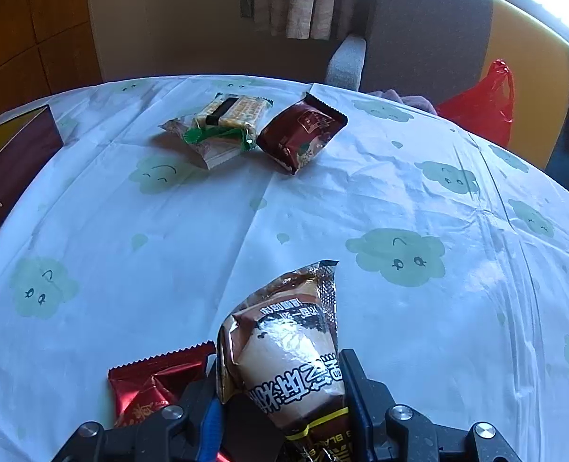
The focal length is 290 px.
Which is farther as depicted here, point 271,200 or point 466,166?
point 466,166

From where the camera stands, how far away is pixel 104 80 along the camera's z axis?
54.87 inches

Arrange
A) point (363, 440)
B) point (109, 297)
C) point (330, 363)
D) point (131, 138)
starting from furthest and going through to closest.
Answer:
point (131, 138) → point (109, 297) → point (330, 363) → point (363, 440)

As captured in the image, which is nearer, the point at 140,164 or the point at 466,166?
the point at 140,164

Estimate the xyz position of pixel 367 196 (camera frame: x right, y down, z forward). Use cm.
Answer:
(5.9, -2.6, 20.1)

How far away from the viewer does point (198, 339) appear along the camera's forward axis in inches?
4.91

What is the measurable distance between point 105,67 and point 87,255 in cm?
185.3

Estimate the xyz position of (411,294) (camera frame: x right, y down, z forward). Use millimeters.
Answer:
(72, 33, 149)

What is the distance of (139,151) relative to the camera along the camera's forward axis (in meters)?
0.230

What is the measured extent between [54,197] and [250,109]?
0.604 feet

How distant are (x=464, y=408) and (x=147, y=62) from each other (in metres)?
1.780

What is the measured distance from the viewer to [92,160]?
0.222m

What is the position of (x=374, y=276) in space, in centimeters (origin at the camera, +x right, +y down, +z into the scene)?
(5.0, 2.5, 15.6)

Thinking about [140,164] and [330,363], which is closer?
[330,363]

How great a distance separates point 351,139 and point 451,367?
8.03 inches

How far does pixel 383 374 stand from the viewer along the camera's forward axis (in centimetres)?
11.7

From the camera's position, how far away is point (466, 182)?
0.231m

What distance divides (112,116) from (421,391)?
1.250 ft

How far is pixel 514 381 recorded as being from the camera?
0.110m

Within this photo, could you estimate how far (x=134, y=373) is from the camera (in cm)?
10.3

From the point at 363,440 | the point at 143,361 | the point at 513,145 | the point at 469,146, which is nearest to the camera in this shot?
the point at 363,440

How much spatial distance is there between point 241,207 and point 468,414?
0.588 feet

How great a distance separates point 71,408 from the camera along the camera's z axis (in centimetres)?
9.1
